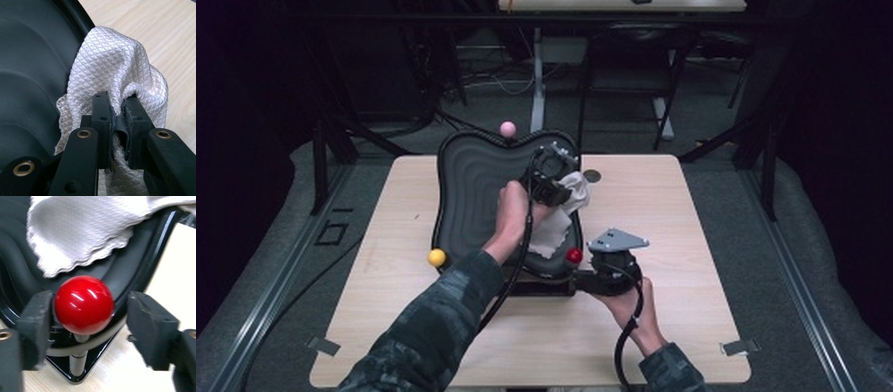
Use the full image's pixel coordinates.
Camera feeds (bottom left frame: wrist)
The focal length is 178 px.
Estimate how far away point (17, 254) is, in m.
0.159
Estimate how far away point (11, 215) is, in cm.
19.2
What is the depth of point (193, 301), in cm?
27.9
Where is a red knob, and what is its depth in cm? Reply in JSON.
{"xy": [84, 305], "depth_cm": 8.9}
